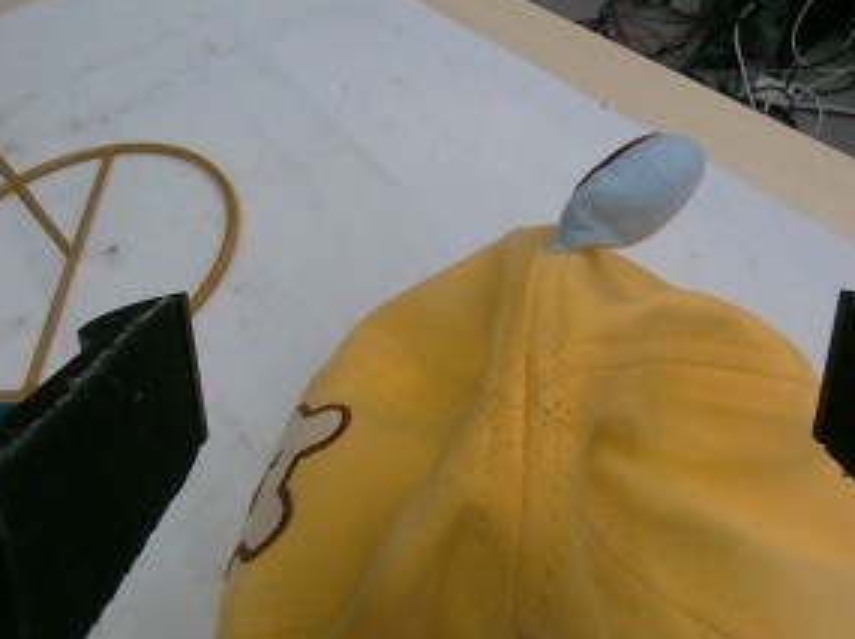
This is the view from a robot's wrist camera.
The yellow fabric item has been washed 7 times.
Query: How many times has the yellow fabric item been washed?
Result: The yellow fabric item has been washed 7 times.
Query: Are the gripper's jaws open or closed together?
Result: Open, spread apart
Query: Length of the small pale blue ear located at column 631, row 190 (longest side)?
Result: 0.035 m
Query: What's the distance from my viewpoint to the small pale blue ear located at column 631, row 190?
Result: 0.128 m
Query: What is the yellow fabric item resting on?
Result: It is resting on a white, slightly smudged surface.
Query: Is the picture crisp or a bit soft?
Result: The picture is a bit soft and slightly grainy, with fine details blurred.
